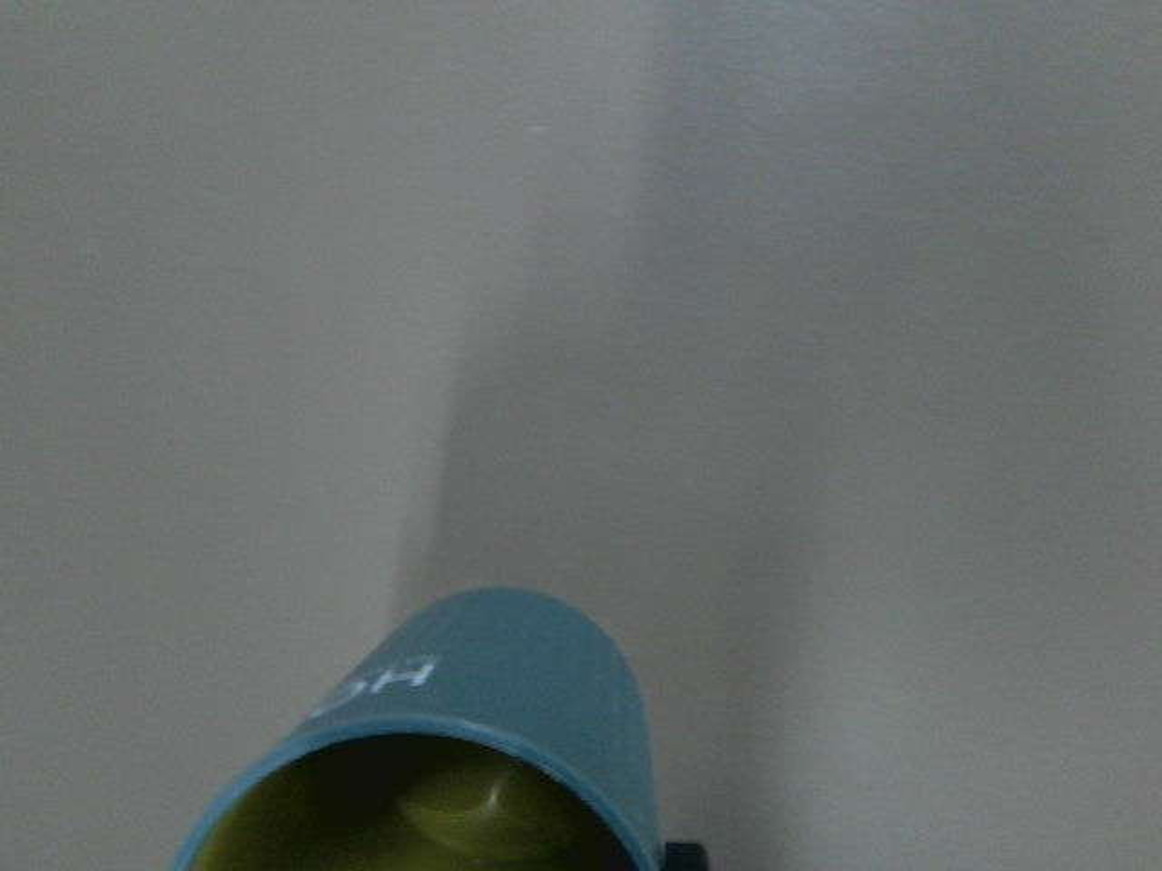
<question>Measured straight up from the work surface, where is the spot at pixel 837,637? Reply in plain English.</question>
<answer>Relative to the work surface, the height of the spot at pixel 837,637 is 0.0 centimetres.</answer>
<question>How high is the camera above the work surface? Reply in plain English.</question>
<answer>The camera is 27.7 centimetres above the work surface.</answer>
